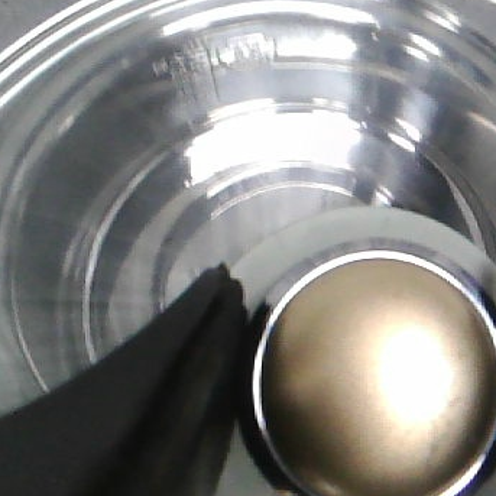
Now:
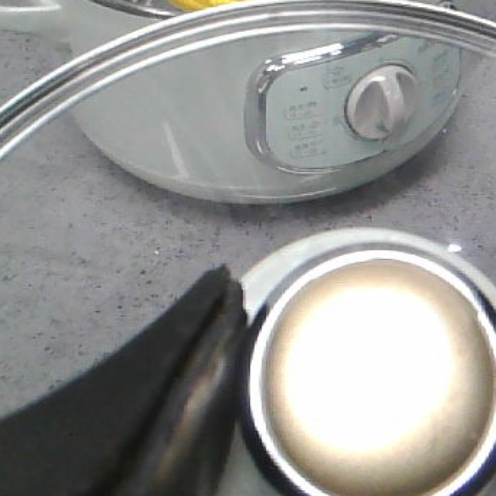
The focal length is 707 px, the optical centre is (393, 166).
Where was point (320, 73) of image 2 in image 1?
out of view
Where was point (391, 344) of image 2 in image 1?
moved
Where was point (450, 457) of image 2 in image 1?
moved
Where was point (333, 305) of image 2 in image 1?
moved
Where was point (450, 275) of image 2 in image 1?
moved
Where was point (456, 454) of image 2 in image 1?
moved
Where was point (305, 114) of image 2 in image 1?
out of view
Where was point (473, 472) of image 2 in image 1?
moved
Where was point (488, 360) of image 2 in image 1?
moved
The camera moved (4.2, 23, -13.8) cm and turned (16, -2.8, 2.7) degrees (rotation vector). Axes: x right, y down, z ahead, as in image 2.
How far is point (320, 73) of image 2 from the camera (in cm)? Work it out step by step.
In image 1: out of view, so can't triangulate
Estimated depth ≈ 32.2 cm
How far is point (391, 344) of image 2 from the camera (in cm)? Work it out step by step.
In image 1: it moved, so can't triangulate
Estimated depth ≈ 10.9 cm
